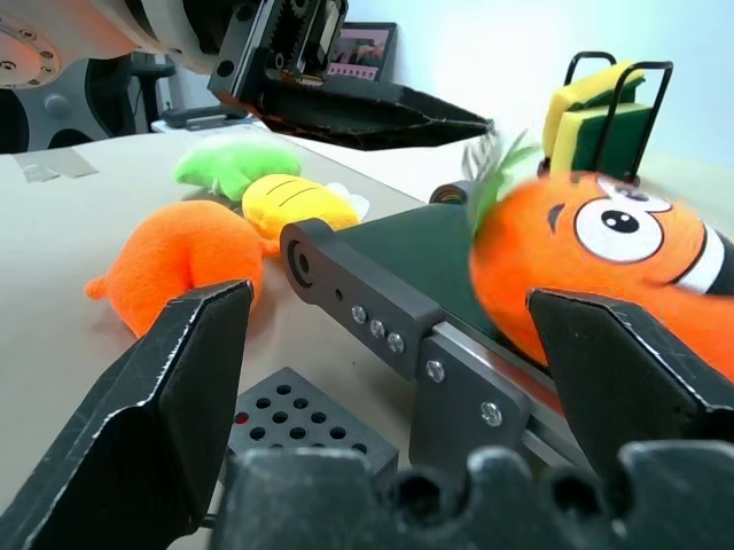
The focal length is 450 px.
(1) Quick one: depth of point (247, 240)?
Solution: Roughly 0.275 m
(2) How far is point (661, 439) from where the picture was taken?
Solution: Roughly 0.064 m
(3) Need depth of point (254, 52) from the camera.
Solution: Roughly 0.149 m
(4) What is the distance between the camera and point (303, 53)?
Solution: Roughly 0.163 m
